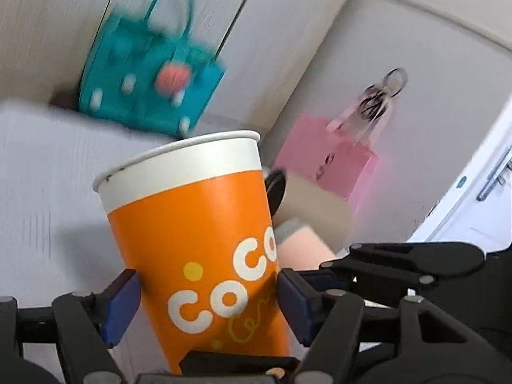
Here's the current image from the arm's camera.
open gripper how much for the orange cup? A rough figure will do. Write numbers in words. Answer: Sixty-five millimetres
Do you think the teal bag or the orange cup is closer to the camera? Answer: The orange cup
